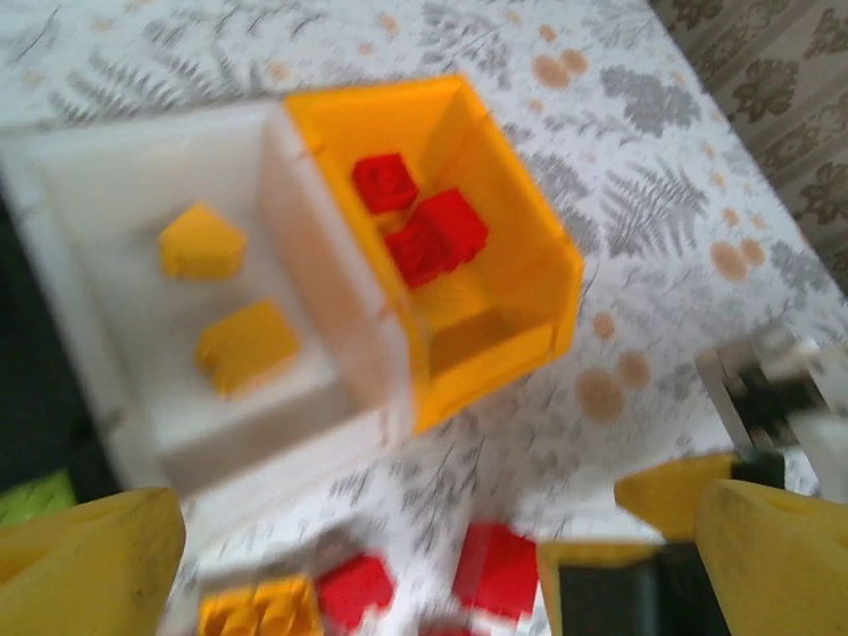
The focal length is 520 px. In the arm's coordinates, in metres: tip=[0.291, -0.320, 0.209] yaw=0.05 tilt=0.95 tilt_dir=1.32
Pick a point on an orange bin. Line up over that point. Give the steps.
Orange bin: at (537, 284)
Spot straight below the gripper: (290, 542)
Offset right in the picture ≈ 0.128 m
Offset up in the picture ≈ 0.147 m
Picture right, in the arm's axes = (cos(yaw), sin(yaw)) = (cos(0.05), sin(0.05)) = (0.999, 0.050)
Picture up, in the arm's axes = (-sin(yaw), cos(yaw)) = (-0.050, 0.999)
Move = offset right × picture right + offset up × picture up = 0.128 × (0.999, 0.050) + 0.147 × (-0.050, 0.999) = (0.121, 0.153) m
New position = tip + move = (0.291, -0.320) + (0.121, 0.153) = (0.412, -0.167) m
Distance to move = √(0.121² + 0.153²) = 0.195 m
Already lined up (within 0.02 m)? 0.195 ≥ 0.02, so no
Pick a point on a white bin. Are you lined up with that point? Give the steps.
White bin: at (80, 199)
Spot straight below the gripper: (290, 542)
Offset right in the picture ≈ -0.117 m
Offset up in the picture ≈ 0.143 m
Picture right, in the arm's axes = (cos(yaw), sin(yaw)) = (cos(0.05), sin(0.05)) = (0.999, 0.050)
Picture up, in the arm's axes = (-sin(yaw), cos(yaw)) = (-0.050, 0.999)
Move = offset right × picture right + offset up × picture up = -0.117 × (0.999, 0.050) + 0.143 × (-0.050, 0.999) = (-0.124, 0.137) m
New position = tip + move = (0.291, -0.320) + (-0.124, 0.137) = (0.167, -0.183) m
Distance to move = √((-0.124)² + 0.137²) = 0.185 m
Lined up (within 0.02 m)? 0.185 ≥ 0.02, so no
